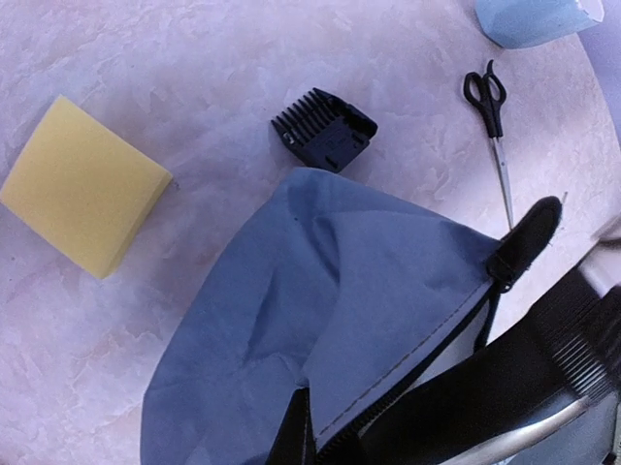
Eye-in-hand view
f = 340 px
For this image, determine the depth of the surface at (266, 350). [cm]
21.7 cm
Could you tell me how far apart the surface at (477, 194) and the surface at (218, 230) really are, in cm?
20.6 cm
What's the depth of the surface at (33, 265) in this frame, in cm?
16.9 cm
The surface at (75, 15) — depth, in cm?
16.6 cm
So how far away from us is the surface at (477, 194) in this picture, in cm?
26.3 cm
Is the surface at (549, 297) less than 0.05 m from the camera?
No
